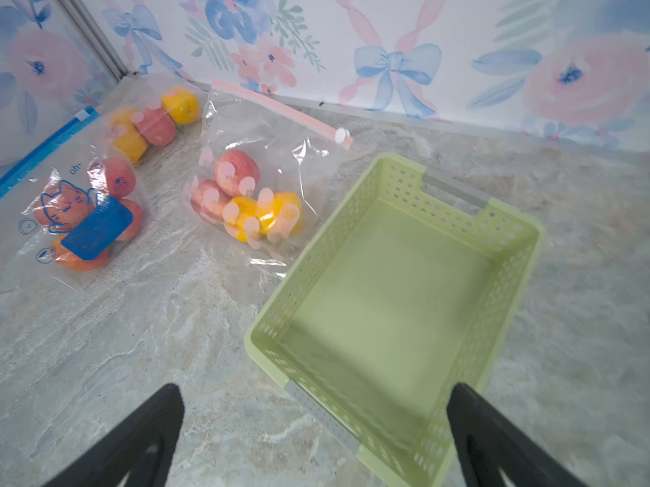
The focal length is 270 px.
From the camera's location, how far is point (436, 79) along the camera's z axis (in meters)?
0.48

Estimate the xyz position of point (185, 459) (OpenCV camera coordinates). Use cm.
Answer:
(-16.2, 23.4, 31.3)

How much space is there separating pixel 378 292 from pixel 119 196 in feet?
1.35

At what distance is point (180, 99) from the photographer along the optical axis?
51.3 centimetres

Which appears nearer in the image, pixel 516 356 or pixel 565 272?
pixel 516 356

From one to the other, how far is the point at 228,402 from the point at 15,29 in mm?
767

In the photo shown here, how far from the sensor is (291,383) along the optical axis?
0.27 m

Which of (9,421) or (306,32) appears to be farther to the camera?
(306,32)

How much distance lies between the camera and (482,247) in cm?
38.7

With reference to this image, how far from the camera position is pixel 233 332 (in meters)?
0.37

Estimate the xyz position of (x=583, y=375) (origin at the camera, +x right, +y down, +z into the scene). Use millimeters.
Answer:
(300, 143, 326)

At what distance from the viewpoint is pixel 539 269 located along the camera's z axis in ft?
1.25

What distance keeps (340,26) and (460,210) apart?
0.35 m

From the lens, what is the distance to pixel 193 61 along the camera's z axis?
61.0cm

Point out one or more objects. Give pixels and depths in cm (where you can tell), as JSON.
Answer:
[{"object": "white slider", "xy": [341, 135]}, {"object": "blue-zip bag", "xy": [84, 218], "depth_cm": 38.2}, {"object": "basket", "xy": [316, 261], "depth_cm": 35.5}]

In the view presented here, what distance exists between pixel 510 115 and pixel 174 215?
1.980 ft

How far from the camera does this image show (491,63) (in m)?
0.43
